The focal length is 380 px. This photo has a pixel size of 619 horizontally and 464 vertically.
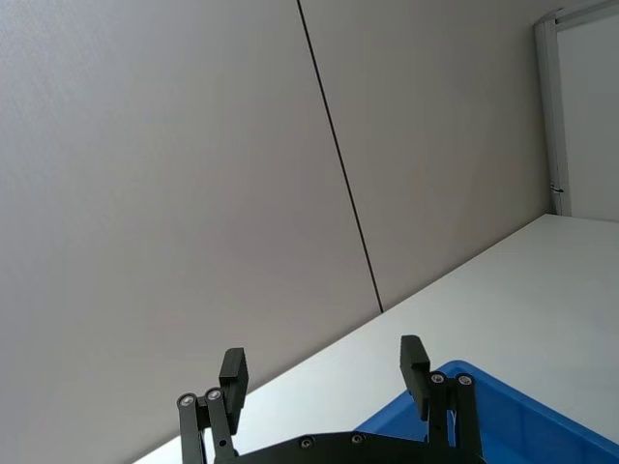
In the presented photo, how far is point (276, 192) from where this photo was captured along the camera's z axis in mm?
507

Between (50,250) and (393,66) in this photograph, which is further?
(393,66)

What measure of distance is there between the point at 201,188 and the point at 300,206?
0.135 meters

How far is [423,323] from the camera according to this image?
553 millimetres

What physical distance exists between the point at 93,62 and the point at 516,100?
0.670 metres

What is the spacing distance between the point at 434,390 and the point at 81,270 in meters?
0.400

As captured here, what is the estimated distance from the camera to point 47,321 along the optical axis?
406 mm

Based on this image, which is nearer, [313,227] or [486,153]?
[313,227]

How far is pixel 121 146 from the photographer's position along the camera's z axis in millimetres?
416

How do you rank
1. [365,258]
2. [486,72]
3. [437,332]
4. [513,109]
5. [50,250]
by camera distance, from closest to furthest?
[50,250], [437,332], [365,258], [486,72], [513,109]

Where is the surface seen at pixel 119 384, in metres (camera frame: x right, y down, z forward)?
(-0.228, 0.187, 0.449)

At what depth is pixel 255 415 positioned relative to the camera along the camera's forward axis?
47.1cm

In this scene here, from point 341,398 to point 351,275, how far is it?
0.601 feet

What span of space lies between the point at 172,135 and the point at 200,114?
4.2 cm

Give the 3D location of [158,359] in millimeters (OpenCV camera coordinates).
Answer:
(-188, 163, 466)

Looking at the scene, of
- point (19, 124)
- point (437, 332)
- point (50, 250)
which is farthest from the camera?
point (437, 332)

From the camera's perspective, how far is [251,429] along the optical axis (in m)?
0.452

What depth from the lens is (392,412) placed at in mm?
330

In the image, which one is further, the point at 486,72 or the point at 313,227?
the point at 486,72

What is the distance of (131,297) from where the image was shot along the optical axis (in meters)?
0.442

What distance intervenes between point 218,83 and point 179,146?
8.8 cm

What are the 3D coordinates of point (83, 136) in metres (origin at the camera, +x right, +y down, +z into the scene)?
(-0.240, -0.095, 0.398)

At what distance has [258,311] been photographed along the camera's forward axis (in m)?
0.520
